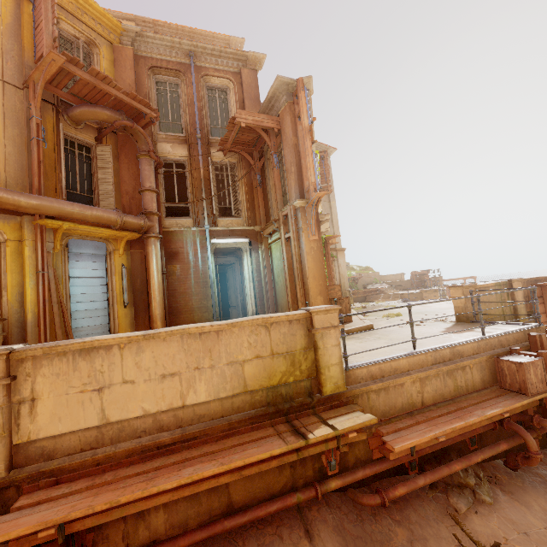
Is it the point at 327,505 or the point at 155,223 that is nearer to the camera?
the point at 327,505

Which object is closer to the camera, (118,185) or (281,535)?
(281,535)

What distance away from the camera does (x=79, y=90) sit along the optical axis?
29.8 ft

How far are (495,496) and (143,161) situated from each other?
13.5 meters

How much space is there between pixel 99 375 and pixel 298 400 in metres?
3.00

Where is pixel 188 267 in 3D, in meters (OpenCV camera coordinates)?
(-3.52, -0.27, 11.34)

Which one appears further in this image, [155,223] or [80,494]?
[155,223]

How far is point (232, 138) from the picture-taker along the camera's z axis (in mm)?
11406

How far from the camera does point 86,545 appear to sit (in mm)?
3396

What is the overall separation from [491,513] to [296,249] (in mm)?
7580

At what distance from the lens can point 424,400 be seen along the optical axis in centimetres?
534

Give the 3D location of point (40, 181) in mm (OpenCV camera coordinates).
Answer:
(-6932, -2735, 8141)

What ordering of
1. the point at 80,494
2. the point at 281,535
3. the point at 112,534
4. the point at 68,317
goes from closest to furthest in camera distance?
the point at 80,494
the point at 112,534
the point at 281,535
the point at 68,317

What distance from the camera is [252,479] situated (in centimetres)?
414

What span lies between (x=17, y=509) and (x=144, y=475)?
129 cm

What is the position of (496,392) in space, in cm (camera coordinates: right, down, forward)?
(464, 249, 570)

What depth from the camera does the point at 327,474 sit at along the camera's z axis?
4.51 meters

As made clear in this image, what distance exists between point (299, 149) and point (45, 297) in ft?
30.6

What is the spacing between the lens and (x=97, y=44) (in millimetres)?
10688

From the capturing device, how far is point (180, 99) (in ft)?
41.2

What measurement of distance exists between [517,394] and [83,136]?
1487cm

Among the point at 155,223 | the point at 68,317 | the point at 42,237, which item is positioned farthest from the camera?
the point at 155,223

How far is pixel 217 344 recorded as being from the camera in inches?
169
